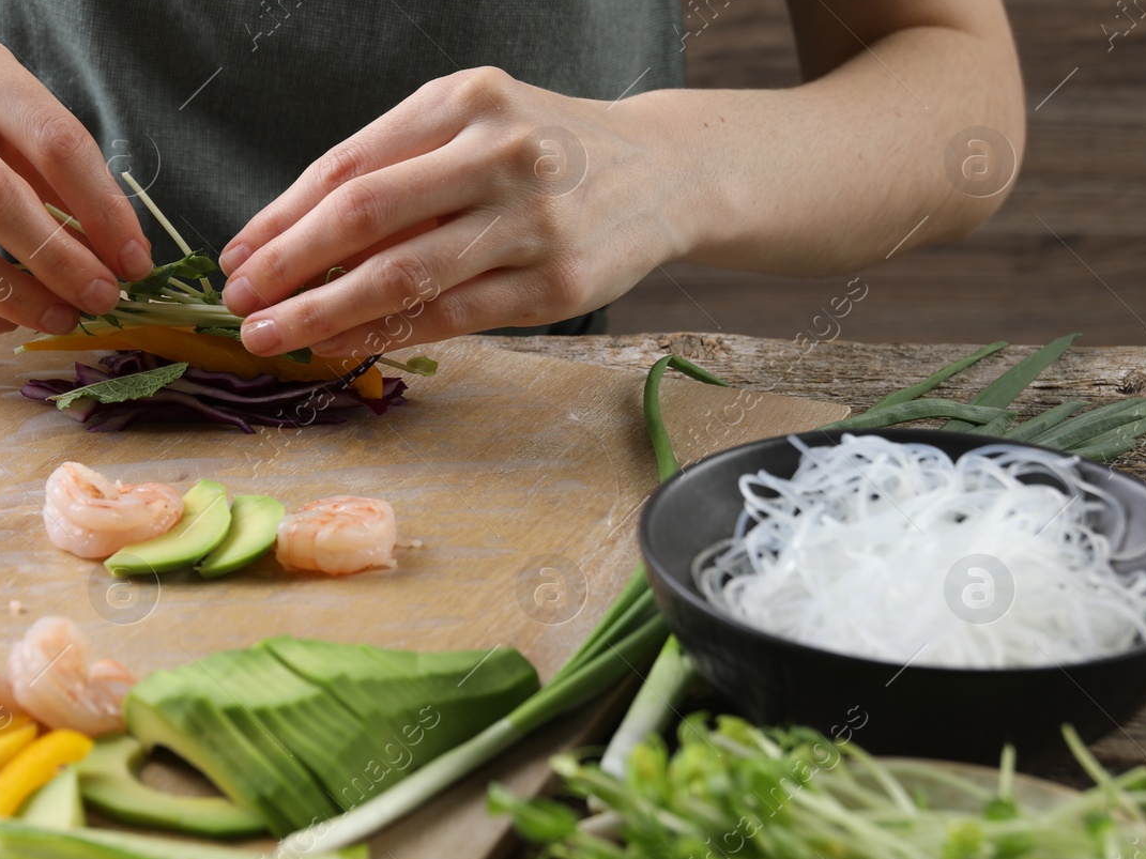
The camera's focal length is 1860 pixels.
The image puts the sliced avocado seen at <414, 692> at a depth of 49 cm.
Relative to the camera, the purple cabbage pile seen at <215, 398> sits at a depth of 69 cm.
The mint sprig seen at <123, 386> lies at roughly 67 cm from the camera.
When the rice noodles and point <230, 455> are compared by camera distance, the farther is point <230, 455>.
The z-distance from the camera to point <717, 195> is 70 cm.
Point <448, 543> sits 60 cm from the camera.
